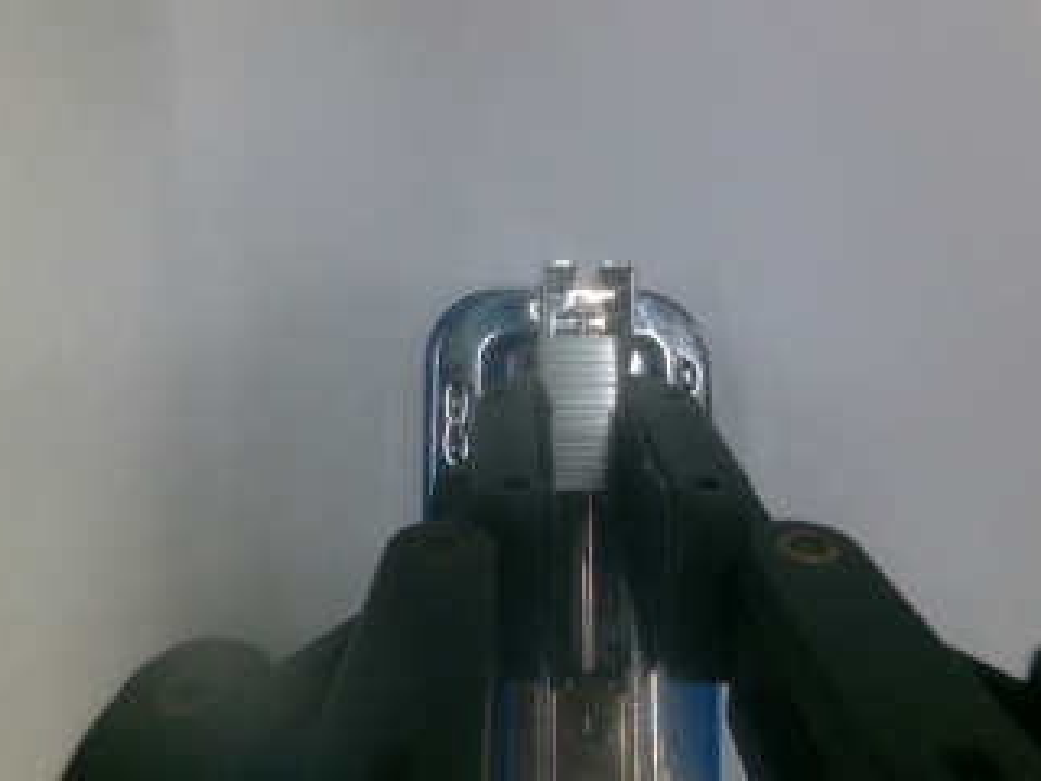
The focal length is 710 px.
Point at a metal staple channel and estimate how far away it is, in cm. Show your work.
Pixel: (577, 411)
Edge pixels: (579, 336), (579, 489)
Apparent size = 489 - 336 = 153 px
Actual size ≈ 2.2 cm
Distance = focal length · actual size / apparent size = 710 · 2.2 / 153 = 10.2 cm
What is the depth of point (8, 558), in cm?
14.1
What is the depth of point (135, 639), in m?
0.14
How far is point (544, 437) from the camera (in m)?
0.09
